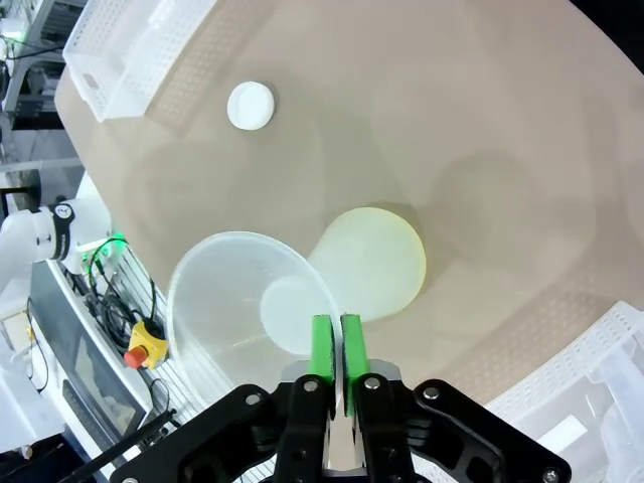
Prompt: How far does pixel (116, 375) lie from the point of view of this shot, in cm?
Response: 73.6cm

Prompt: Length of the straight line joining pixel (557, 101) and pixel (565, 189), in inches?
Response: 3.1in

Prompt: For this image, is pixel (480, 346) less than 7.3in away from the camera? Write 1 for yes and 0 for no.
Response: 0

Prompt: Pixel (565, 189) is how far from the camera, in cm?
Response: 26.7cm

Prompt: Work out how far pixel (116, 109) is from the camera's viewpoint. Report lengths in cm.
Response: 39.4cm

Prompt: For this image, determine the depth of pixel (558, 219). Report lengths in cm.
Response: 27.4cm

